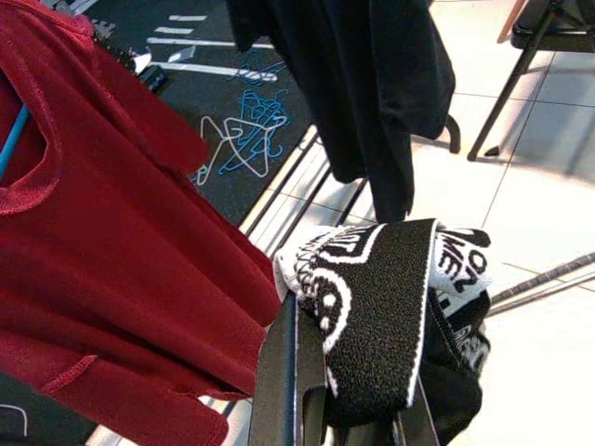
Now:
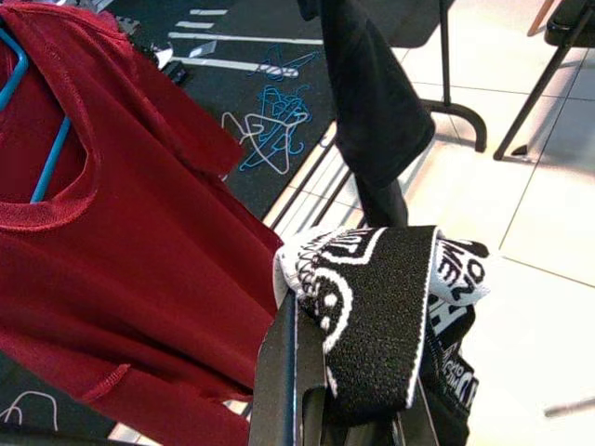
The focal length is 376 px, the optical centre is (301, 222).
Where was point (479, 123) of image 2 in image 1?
[452, 125]
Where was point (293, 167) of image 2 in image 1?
[272, 170]
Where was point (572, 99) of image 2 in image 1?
[540, 103]
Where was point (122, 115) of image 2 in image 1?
[84, 107]
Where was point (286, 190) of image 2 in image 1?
[265, 193]
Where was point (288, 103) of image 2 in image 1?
[267, 107]
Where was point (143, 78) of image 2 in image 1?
[106, 74]
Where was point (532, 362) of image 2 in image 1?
[506, 357]
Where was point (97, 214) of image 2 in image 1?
[56, 204]
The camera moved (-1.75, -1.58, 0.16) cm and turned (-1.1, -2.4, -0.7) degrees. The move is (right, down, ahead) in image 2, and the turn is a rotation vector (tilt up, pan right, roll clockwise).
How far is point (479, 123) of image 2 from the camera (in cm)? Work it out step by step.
Match in image 1: (452, 125)
Lens distortion: small
Corrected for the turn = (452, 125) rotated by (1.1, 2.4, 0.7) degrees = (473, 117)
Parallax in x = 473 - 479 = -6 px, too small to triangulate
Depth ~ 102.9 cm
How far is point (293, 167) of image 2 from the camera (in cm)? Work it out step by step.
Match in image 1: (272, 170)
Lens distortion: small
Corrected for the turn = (272, 170) rotated by (1.1, 2.4, 0.7) degrees = (288, 162)
Parallax in x = 288 - 293 = -5 px, too small to triangulate
Depth ~ 129.8 cm
